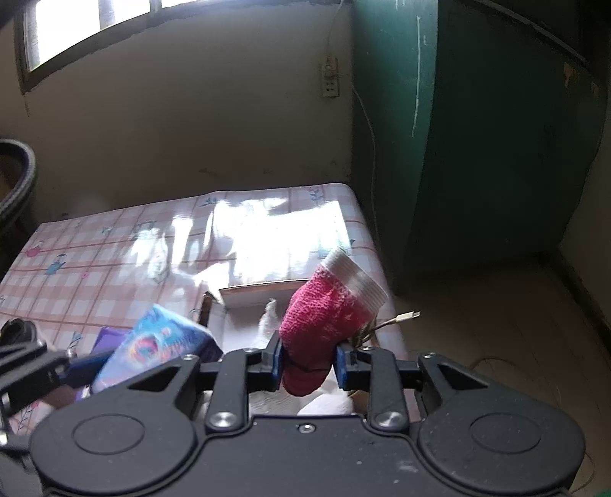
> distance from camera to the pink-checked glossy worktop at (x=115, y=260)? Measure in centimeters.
About 44.2 cm.
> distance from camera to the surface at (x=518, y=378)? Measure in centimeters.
About 66.0 cm.
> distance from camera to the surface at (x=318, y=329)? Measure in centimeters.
About 11.6 cm.
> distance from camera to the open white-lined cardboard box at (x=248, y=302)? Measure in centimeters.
About 35.3 cm.
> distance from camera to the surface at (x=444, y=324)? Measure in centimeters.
About 83.4 cm.
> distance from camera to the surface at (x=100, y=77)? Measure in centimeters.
About 69.4 cm.
